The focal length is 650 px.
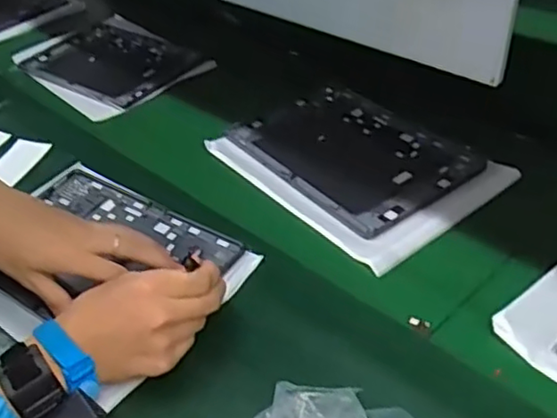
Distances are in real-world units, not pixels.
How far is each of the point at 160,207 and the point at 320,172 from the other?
6.84 inches

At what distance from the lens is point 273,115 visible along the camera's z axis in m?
0.798

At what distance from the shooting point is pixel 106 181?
714 mm

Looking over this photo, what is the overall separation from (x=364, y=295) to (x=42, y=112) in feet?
1.691

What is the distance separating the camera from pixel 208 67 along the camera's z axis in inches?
35.56

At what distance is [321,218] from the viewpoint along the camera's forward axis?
63.8 cm

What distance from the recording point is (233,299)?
558 millimetres

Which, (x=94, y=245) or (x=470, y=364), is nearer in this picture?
(x=470, y=364)

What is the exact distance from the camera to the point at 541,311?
52.8 cm

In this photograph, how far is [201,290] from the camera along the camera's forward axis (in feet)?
1.624

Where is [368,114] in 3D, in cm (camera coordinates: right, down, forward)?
(10.5, -11.1, 78.1)

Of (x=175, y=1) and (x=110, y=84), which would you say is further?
(x=175, y=1)

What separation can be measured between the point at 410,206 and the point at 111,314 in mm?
316

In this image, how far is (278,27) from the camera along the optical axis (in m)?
0.904

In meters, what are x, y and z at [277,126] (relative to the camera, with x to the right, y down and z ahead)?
(-0.002, -0.099, 0.782)

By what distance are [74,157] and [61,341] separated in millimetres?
339

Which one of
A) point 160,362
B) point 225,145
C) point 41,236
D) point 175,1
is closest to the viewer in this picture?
point 160,362

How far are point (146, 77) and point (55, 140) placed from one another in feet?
0.581

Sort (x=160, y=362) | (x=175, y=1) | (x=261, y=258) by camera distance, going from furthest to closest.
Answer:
1. (x=175, y=1)
2. (x=261, y=258)
3. (x=160, y=362)

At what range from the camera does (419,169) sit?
694 millimetres

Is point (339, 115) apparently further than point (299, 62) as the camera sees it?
No

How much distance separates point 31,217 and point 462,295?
367 millimetres

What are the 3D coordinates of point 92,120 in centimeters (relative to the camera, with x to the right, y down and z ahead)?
(-23.9, -11.3, 82.3)
